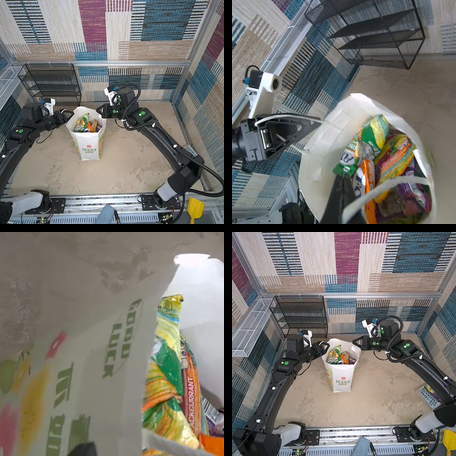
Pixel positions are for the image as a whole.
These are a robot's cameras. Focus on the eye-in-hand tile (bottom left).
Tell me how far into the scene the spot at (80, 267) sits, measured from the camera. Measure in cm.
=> Approximately 45.2cm
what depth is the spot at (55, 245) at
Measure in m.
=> Approximately 0.440m
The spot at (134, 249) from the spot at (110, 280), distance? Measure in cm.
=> Approximately 7.5cm
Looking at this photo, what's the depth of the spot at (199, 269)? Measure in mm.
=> Approximately 196mm
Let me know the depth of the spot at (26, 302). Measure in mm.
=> Approximately 411mm
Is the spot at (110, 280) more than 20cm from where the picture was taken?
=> Yes
